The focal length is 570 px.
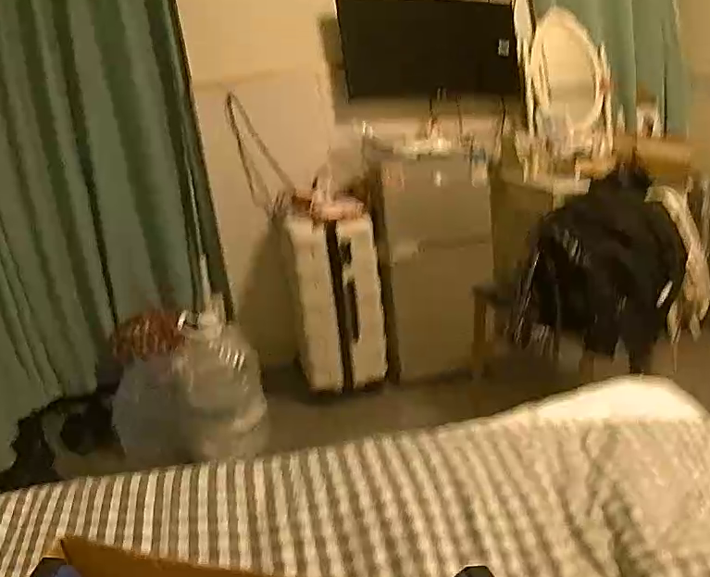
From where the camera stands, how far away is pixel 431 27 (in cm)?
205.2

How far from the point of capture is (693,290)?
1325 mm

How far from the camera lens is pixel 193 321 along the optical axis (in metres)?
1.673

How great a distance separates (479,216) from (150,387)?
1242 mm

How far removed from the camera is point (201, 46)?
1955 millimetres

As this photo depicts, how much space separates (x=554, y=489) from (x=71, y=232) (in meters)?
2.060

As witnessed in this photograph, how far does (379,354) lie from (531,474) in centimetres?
147.2

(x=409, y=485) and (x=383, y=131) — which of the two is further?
(x=383, y=131)

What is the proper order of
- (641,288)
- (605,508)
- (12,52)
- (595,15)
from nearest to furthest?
1. (605,508)
2. (641,288)
3. (12,52)
4. (595,15)

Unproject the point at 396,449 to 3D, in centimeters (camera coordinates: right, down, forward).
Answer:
(4.1, 15.1, 52.7)

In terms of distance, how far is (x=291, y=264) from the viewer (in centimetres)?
187.7

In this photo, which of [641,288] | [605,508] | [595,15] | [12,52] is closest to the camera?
[605,508]

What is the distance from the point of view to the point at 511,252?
205.4 centimetres

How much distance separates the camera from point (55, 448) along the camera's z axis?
5.755ft

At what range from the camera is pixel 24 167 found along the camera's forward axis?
1883mm

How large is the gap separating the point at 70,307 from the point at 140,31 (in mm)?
1128

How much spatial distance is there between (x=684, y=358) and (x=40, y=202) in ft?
8.533

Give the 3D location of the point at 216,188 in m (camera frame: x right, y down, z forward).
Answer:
(-0.506, -0.388, 2.093)

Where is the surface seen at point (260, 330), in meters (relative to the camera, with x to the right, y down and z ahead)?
(-0.376, 0.164, 2.259)

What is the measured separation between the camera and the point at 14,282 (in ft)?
6.344

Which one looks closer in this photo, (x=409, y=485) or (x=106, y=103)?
(x=409, y=485)

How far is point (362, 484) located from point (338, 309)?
138.4cm
